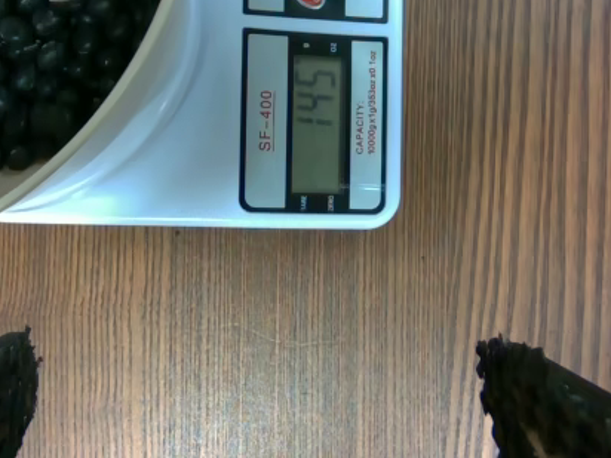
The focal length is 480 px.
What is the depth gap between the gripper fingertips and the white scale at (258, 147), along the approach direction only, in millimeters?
~96mm.
